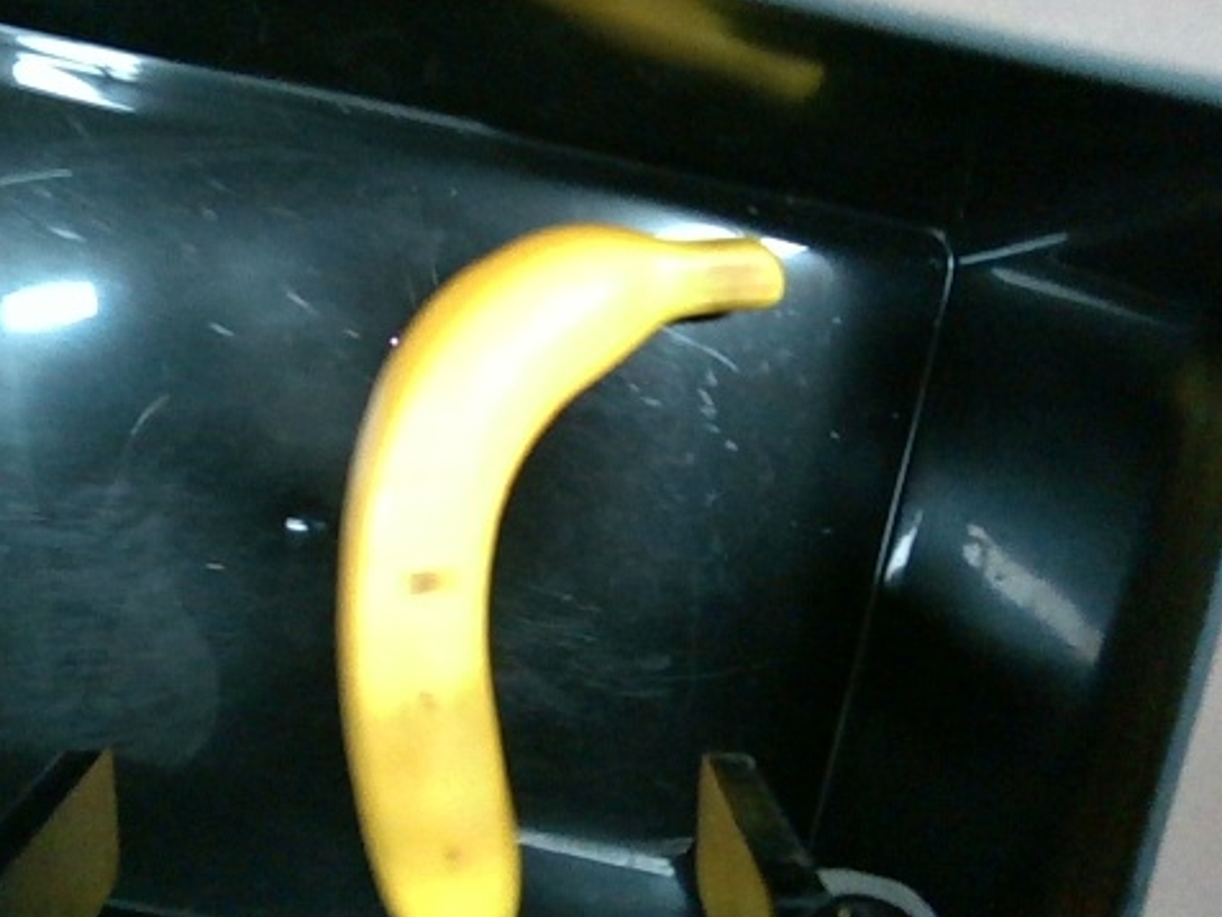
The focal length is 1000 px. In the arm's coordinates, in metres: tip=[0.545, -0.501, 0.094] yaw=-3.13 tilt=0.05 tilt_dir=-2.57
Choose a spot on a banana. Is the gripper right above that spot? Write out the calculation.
Banana: pixel (531, 321)
Going straight down, the gripper lands at: (413, 701)
Gap right in the image ≈ 0.027 m
Gap up in the image ≈ 0.083 m
Image right, in the arm's axes = (cos(yaw), sin(yaw)) = (cos(-3.13), sin(-3.13)) = (-1.000, -0.012)
Image up, in the arm's axes = (-sin(yaw), cos(yaw)) = (0.012, -1.000)
Move = gap right × image right + gap up × image up = 0.027 × (-1.000, -0.012) + 0.083 × (0.012, -1.000) = (-0.026, -0.083) m
New position = tip + move = (0.545, -0.501) + (-0.026, -0.083) = (0.519, -0.584) m
Length of the move = √((-0.026)² + (-0.083)²) = 0.087 m
Lined up (within 0.02 m)? 0.087 ≥ 0.02, so no
